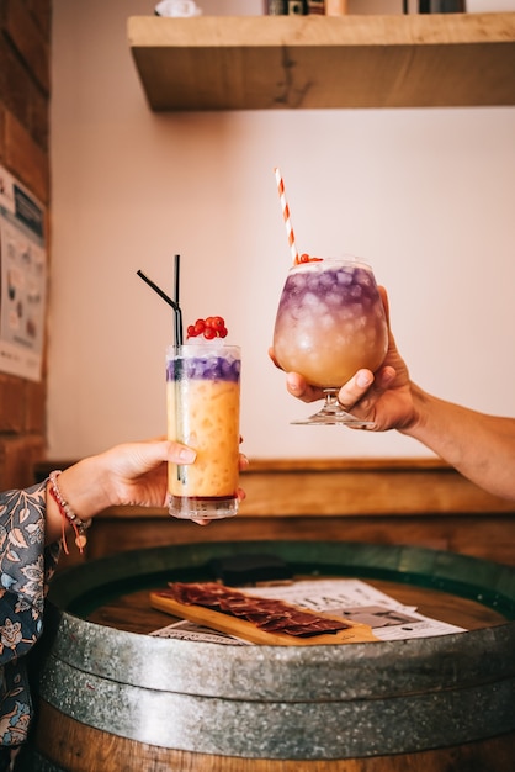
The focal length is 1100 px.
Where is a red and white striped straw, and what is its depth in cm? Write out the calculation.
Location: (286, 216)
Endpoints: (276, 167), (296, 264)
Size in pixels = √((296 − 276)² + (264 − 167)²) = 99 px
Actual size ≈ 9.0 cm
Depth = focal length × actual size / size in pixels = 1100 × 9.0 / 99 = 100.0 cm
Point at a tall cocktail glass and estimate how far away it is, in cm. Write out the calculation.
Location: (205, 428)
Endpoints: (203, 343), (205, 518)
Size in pixels = √((205 − 203)² + (518 − 343)²) = 175 px
Actual size ≈ 14.8 cm
Depth = focal length × actual size / size in pixels = 1100 × 14.8 / 175 = 93.0 cm
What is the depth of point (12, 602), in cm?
92.5
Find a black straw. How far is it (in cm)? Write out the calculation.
Location: (170, 303)
Endpoints: (142, 271), (181, 344)
Size in pixels = √((181 − 142)² + (344 − 271)²) = 83 px
Actual size ≈ 7.1 cm
Depth = focal length × actual size / size in pixels = 1100 × 7.1 / 83 = 94.1 cm
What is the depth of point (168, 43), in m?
1.258
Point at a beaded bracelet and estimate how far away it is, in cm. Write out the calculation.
Location: (68, 514)
Endpoints: (51, 472), (83, 551)
Size in pixels = √((83 − 51)² + (551 − 472)²) = 85 px
Actual size ≈ 7.5 cm
Depth = focal length × actual size / size in pixels = 1100 × 7.5 / 85 = 97.1 cm
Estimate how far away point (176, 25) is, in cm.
126.1
